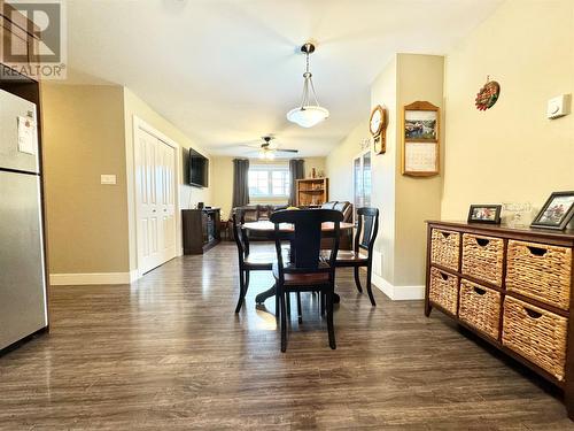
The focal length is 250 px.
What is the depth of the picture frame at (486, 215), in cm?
184.6
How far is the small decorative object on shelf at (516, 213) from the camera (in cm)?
172.6
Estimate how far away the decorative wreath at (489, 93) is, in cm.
200.2
